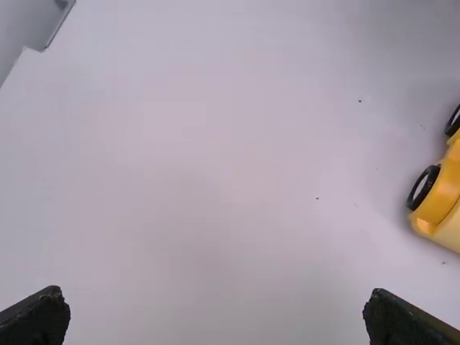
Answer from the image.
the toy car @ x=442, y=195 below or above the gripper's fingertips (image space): Above
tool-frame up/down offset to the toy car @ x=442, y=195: Up: 0.005 meters
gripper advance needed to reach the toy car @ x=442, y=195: 0.064 meters
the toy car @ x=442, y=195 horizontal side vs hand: Right
